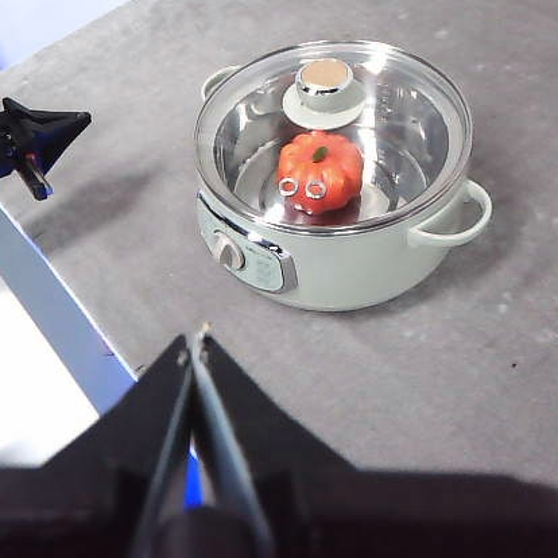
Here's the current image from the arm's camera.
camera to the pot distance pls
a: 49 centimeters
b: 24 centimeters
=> a
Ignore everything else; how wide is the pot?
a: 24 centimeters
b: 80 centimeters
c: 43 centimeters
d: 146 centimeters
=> a
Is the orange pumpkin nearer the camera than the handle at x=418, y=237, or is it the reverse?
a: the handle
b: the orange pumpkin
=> a
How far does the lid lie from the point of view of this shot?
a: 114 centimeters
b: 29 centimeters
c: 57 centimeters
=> c
